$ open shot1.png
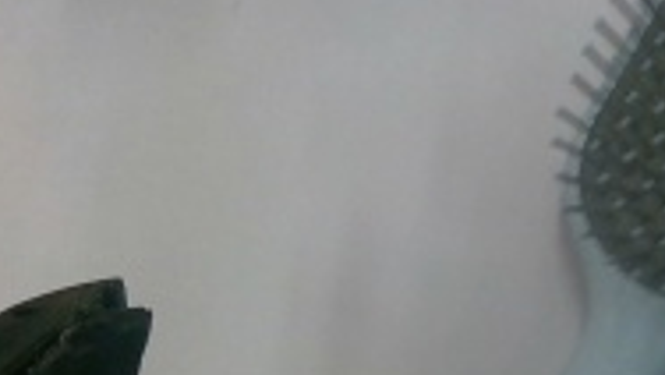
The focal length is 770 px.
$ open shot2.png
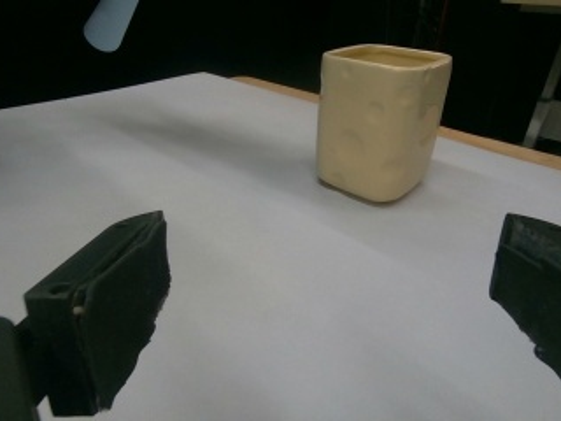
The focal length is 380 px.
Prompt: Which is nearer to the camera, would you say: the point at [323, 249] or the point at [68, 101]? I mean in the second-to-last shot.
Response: point at [323, 249]

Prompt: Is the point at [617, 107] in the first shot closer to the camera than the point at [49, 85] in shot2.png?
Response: yes

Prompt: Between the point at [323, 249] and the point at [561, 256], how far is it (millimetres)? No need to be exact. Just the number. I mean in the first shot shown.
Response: 73

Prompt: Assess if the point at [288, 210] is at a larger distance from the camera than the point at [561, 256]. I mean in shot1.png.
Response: yes

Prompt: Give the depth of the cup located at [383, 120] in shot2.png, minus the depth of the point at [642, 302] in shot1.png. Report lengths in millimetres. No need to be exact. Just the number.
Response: 119

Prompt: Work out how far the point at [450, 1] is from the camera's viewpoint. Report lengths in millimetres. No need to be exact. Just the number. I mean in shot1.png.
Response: 231

